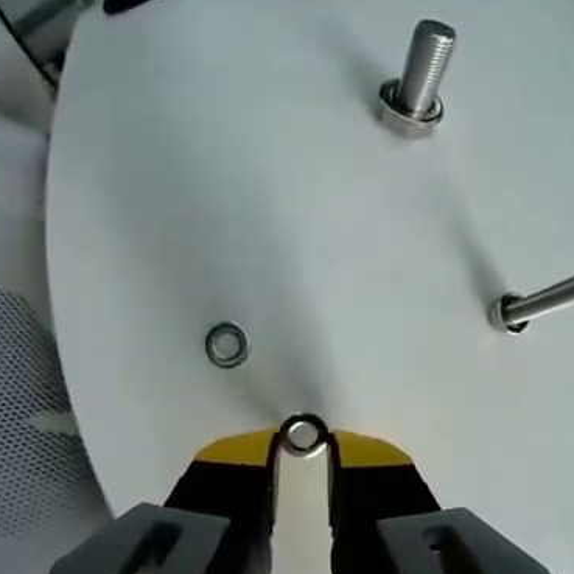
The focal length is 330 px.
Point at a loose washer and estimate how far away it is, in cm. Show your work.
Position in the image: (227, 344)
Edges: (227, 322), (227, 367)
Size in pixels = 367 - 322 = 45 px
Real size ≈ 1.9 cm
Depth = focal length * real size / size in pixels = 330 * 1.9 / 45 = 13.9 cm
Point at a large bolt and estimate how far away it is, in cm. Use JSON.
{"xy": [422, 70], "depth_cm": 11.8}
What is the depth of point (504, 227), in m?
0.144
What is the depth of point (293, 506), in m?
0.117
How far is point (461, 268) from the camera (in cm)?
14.0
